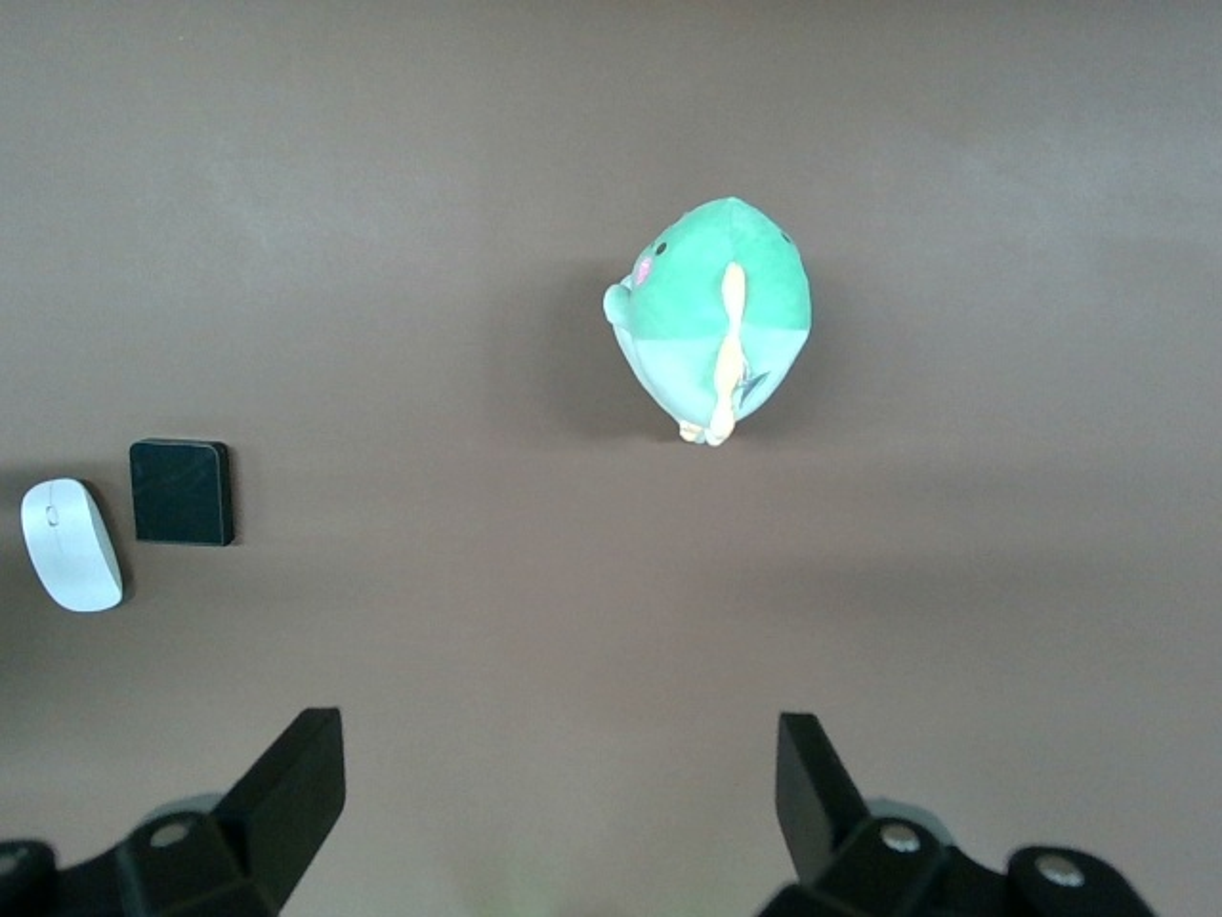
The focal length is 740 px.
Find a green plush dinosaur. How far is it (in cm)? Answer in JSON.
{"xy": [713, 321], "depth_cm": 39.0}
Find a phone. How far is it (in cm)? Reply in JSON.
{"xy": [182, 493], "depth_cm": 58.3}
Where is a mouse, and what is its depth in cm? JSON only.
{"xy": [71, 543], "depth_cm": 58.1}
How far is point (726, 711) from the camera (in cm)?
62.7
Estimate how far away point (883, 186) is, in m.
0.545
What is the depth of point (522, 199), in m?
0.550
